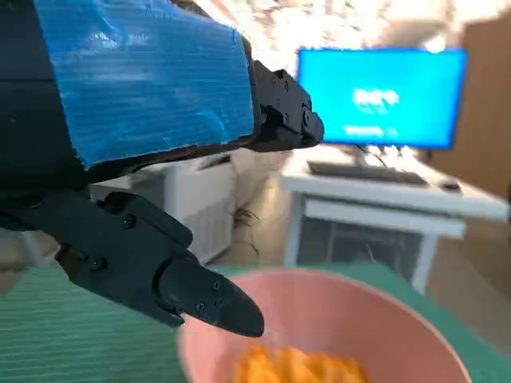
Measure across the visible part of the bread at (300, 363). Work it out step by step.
Physical size ≈ 9.7 cm
Opposite edges: (237, 363), (358, 363)
Apparent size = 358 - 237 = 121 px
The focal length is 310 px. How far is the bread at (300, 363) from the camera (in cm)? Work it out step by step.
Distance = focal length · physical size / apparent size = 310 · 9.7 / 121 = 24.9 cm
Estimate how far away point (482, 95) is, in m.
3.50
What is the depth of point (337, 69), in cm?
113.9
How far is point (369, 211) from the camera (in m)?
1.04
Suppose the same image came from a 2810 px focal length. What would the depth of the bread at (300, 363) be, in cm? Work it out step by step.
Distance = focal length · physical size / apparent size = 2810 · 9.7 / 121 = 225.3 cm
